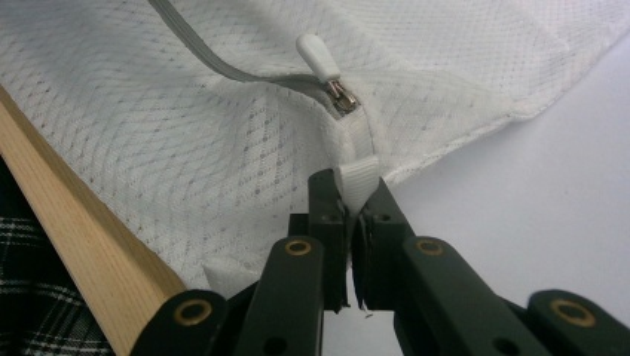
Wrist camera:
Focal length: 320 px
- At what distance from the camera does the surface at (354, 152) appear, in cm? Reply in plain English.
- Roughly 9.6cm from the viewpoint.
- What is the distance between the camera and the wooden-rimmed table at (80, 223), in cm? Reply in plain English.
- Approximately 14.0cm.
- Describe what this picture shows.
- A black gripper is holding the end of a zipper on a white mesh fabric item that lies on a white surface with a wooden edge.
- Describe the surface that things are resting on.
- Things are resting on a smooth white surface with a light wooden edge.
- The surface at (602, 129) or the surface at (314, 248): which one is farther away from the camera? Reply in plain English.
- My answer is the surface at (602, 129).
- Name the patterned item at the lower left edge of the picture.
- Dark plaid fabric with white lines
